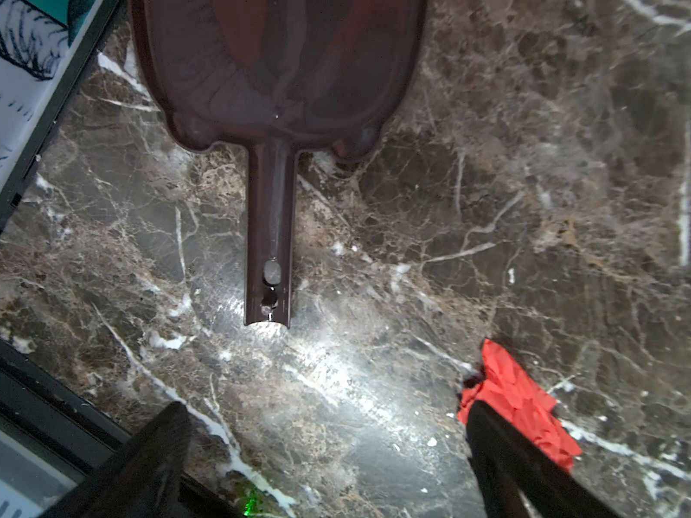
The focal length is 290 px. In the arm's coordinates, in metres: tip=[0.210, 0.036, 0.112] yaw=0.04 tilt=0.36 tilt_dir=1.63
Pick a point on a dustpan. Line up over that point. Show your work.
Dustpan: at (277, 67)
Going straight down, the gripper lands at: (323, 314)
Error right in the picture ≈ -0.026 m
Error up in the picture ≈ 0.145 m
Picture right, in the arm's axes = (cos(yaw), sin(yaw)) = (cos(0.04), sin(0.04)) = (0.999, 0.040)
Picture up, in the arm's axes = (-sin(yaw), cos(yaw)) = (-0.040, 0.999)
Move = error right · picture right + error up · picture up = -0.026 · (0.999, 0.040) + 0.145 · (-0.040, 0.999) = (-0.032, 0.144) m
Target = tip + move = (0.210, 0.036) + (-0.032, 0.144) = (0.178, 0.180) m
Distance to move = √((-0.032)² + 0.144²) = 0.148 m
Already lined up (within 0.02 m)? 0.148 ≥ 0.02, so no
